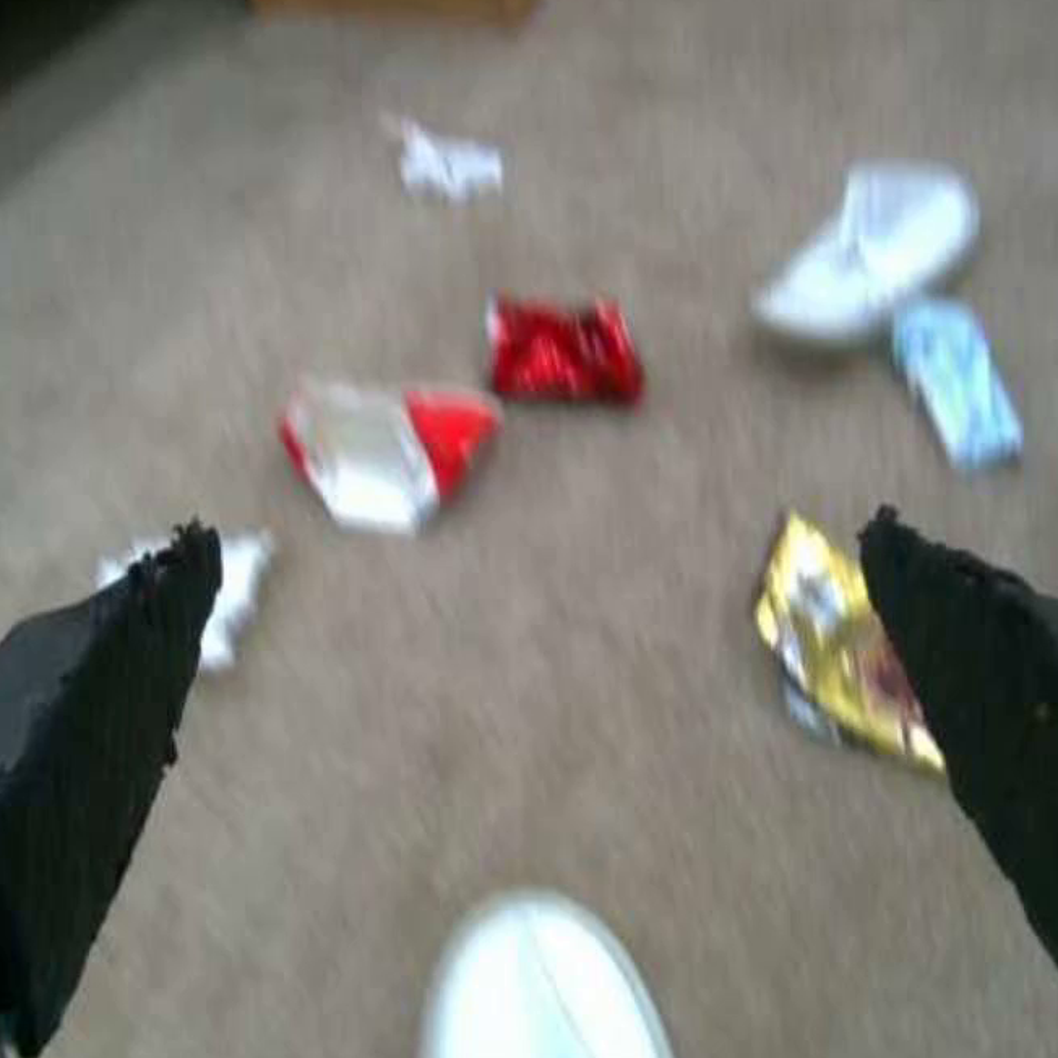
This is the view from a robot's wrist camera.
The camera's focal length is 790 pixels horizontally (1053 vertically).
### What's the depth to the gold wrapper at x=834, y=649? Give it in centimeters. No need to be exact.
It's 42 centimeters away.

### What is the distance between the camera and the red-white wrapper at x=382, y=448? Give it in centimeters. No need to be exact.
The camera is 52 centimeters from the red-white wrapper at x=382, y=448.

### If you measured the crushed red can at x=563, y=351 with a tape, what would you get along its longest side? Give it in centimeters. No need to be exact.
About 11 centimeters, I think.

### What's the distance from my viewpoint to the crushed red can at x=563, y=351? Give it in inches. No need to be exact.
Somewhere near 23 inches.

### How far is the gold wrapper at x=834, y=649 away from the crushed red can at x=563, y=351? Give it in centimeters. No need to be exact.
That's roughly 25 centimeters.

